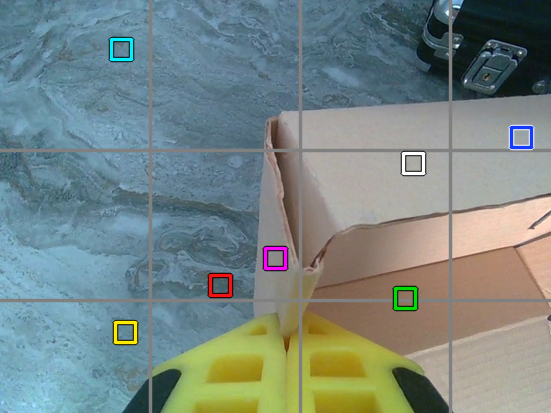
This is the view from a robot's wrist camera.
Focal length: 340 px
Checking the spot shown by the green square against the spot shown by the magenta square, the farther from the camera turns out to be the spot shown by the green square.
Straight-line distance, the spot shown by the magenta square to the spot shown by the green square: 10.8cm.
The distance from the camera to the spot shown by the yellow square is 20.8cm.
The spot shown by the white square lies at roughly 7.4cm from the camera.
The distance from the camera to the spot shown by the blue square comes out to 8.5cm.
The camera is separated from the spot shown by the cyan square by 29.4cm.
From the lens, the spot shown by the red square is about 21.8cm away.
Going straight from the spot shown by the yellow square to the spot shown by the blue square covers 22.2cm.
